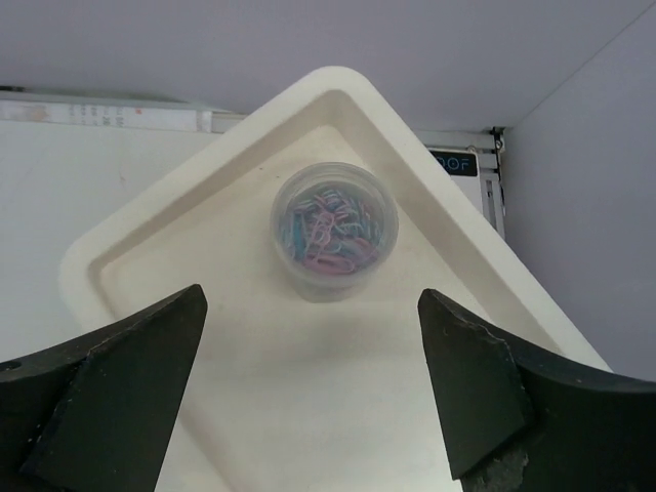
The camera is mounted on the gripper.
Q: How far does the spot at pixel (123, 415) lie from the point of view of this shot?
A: 9.1 cm
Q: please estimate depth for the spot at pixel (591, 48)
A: 41.4 cm
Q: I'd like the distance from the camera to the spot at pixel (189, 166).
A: 21.4 cm
